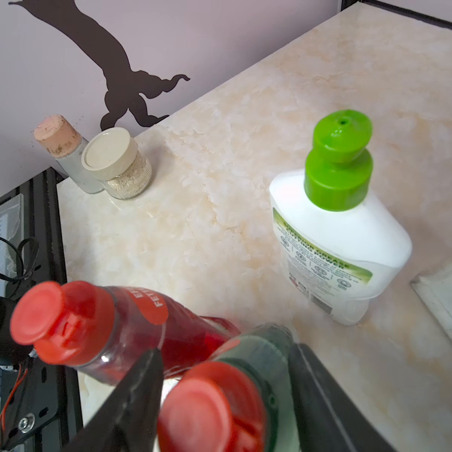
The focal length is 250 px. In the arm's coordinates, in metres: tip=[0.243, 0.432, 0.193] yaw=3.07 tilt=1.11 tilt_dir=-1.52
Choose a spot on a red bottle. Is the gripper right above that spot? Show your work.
Red bottle: at (90, 327)
Going straight down, the gripper lands at: (227, 361)
Error right in the image ≈ -0.050 m
Error up in the image ≈ 0.010 m
Image right, in the arm's axes = (cos(yaw), sin(yaw)) = (cos(3.07), sin(3.07)) = (-0.997, 0.072)
Image up, in the arm's axes = (-sin(yaw), cos(yaw)) = (-0.072, -0.997)
Move = error right × image right + error up × image up = -0.050 × (-0.997, 0.072) + 0.010 × (-0.072, -0.997) = (0.049, -0.014) m
Target = tip + move = (0.243, 0.432) + (0.049, -0.014) = (0.292, 0.418) m
Distance to move = √(0.049² + (-0.014)²) = 0.051 m
Lined up (within 0.02 m)? 0.051 ≥ 0.02, so no
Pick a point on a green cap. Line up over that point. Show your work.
Green cap: at (339, 162)
Going straight down, the gripper lands at: (227, 361)
Error right in the image ≈ 0.054 m
Error up in the image ≈ 0.068 m
Image right, in the arm's axes = (cos(yaw), sin(yaw)) = (cos(3.07), sin(3.07)) = (-0.997, 0.072)
Image up, in the arm's axes = (-sin(yaw), cos(yaw)) = (-0.072, -0.997)
Move = error right × image right + error up × image up = 0.054 × (-0.997, 0.072) + 0.068 × (-0.072, -0.997) = (-0.059, -0.064) m
Target = tip + move = (0.243, 0.432) + (-0.059, -0.064) = (0.184, 0.368) m
Distance to move = √((-0.059)² + (-0.064)²) = 0.087 m
Already lined up (within 0.02 m)? 0.087 ≥ 0.02, so no
